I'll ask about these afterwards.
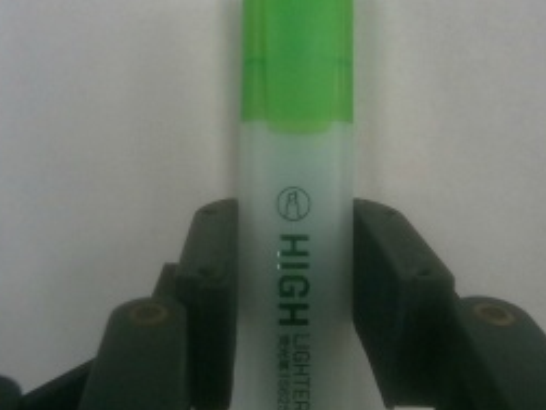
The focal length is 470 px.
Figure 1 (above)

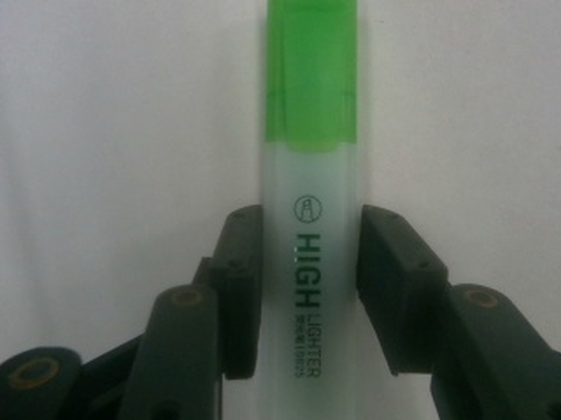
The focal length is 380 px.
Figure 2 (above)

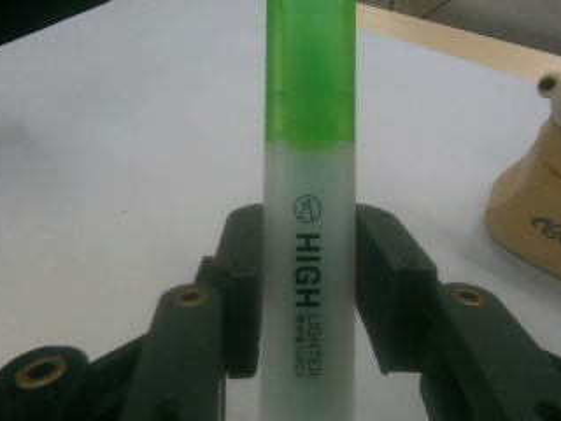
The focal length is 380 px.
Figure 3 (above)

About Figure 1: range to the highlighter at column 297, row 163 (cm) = 8.3
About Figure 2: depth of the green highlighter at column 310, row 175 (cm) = 8.3
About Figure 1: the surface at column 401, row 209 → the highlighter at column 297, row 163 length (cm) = 5.0
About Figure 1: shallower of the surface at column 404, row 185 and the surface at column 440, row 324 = surface at column 440, row 324
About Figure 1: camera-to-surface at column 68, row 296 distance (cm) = 12.0
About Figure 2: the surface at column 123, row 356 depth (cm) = 6.4
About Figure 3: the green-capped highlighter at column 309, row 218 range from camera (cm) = 8.2
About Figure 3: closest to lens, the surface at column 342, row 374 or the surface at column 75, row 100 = surface at column 342, row 374
